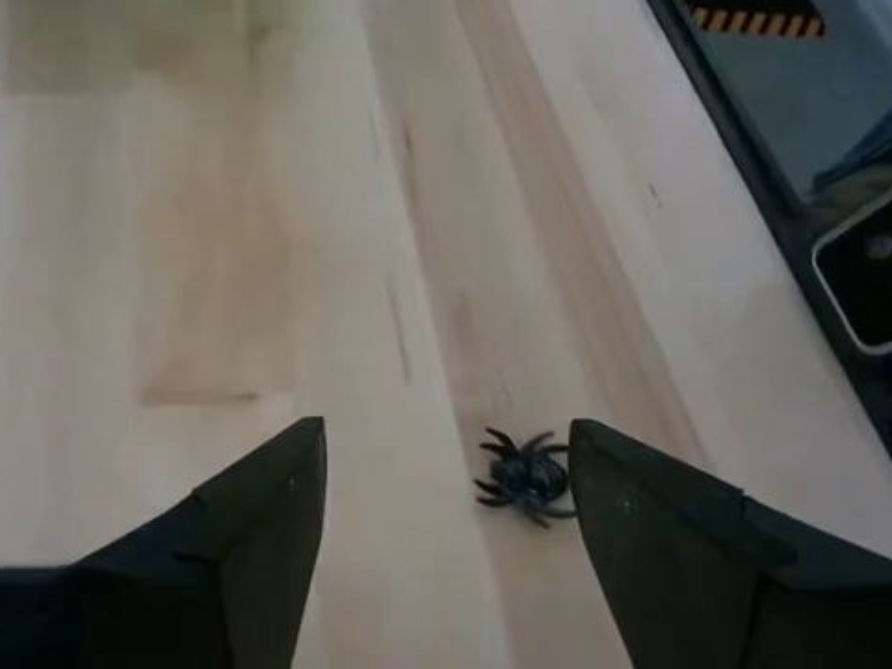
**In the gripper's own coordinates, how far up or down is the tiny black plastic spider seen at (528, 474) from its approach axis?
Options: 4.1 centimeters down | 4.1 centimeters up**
4.1 centimeters down

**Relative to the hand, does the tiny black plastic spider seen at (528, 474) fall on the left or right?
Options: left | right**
right

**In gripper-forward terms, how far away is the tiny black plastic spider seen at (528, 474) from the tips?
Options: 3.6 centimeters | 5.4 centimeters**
5.4 centimeters

